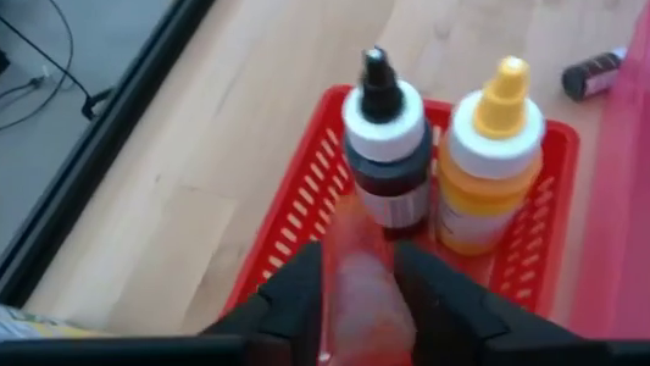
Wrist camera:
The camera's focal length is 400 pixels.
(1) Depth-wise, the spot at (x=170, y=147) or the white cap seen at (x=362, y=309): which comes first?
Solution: The white cap seen at (x=362, y=309) is closest.
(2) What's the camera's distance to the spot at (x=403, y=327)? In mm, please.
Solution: About 89 millimetres.
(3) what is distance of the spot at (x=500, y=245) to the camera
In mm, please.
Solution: Approximately 190 millimetres.
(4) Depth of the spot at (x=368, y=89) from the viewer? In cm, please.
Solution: That's 12.1 centimetres.
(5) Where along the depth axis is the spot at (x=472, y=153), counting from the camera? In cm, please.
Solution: Its depth is about 12.0 centimetres.
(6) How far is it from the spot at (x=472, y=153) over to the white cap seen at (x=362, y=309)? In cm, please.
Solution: Straight line: 6.0 centimetres.
